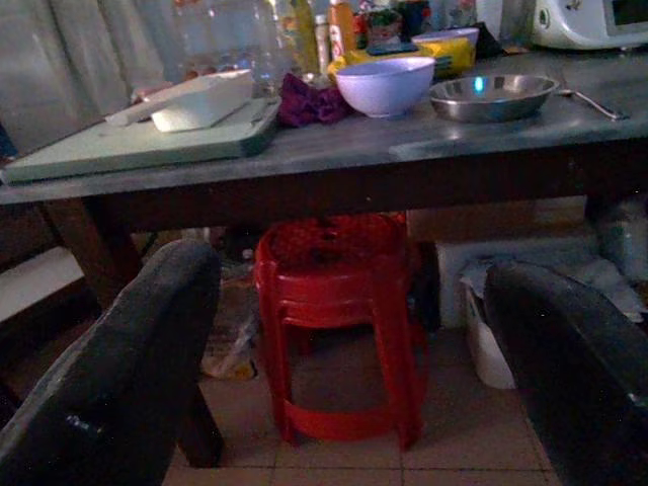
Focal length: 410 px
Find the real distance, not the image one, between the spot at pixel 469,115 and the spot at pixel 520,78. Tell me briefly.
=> The distance is about 13.4 cm.
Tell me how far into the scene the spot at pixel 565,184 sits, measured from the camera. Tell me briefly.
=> Close to 46.8 cm.
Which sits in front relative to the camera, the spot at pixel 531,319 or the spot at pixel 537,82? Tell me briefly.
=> the spot at pixel 531,319
